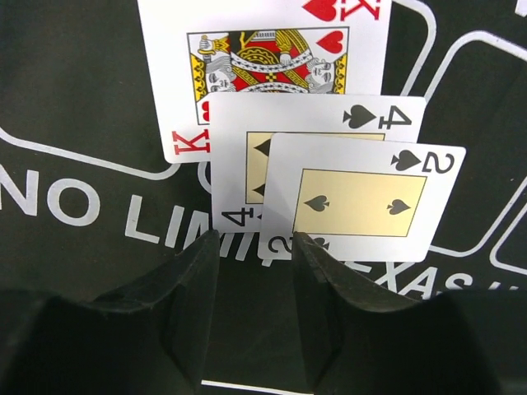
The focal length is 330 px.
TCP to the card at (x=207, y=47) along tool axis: 0.032 m
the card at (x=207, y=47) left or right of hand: left
